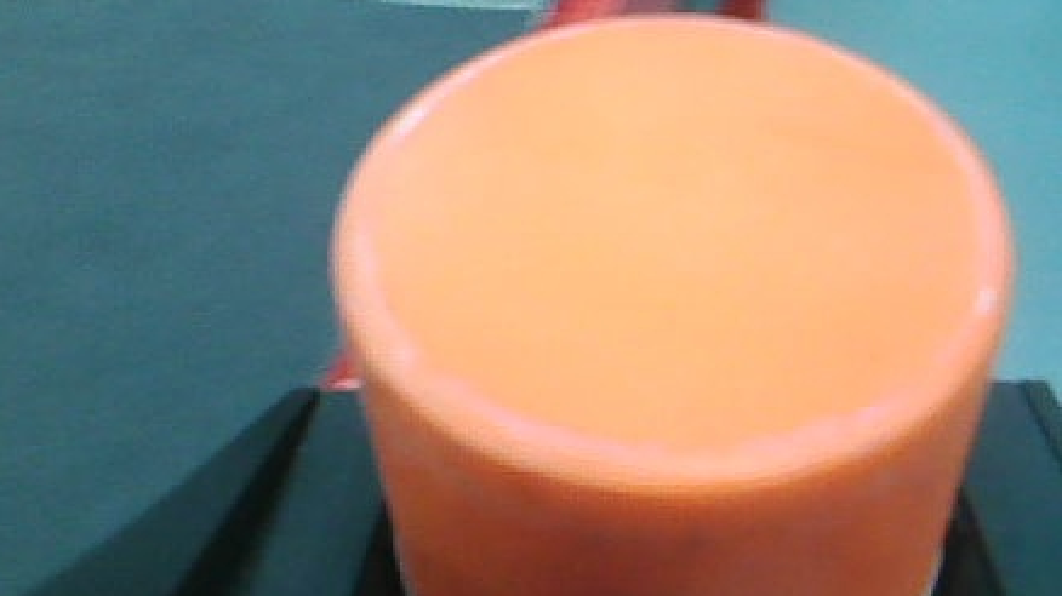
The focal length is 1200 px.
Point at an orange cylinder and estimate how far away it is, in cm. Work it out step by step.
Location: (672, 270)
Opposite edges: (364, 386), (985, 386)
Size in pixels = 985 - 364 = 621 px
Actual size: about 4.1 cm
Distance = focal length * actual size / size in pixels = 1200 * 4.1 / 621 = 7.9 cm
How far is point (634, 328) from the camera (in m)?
0.081
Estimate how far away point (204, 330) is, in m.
0.493
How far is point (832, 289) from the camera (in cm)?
8.3
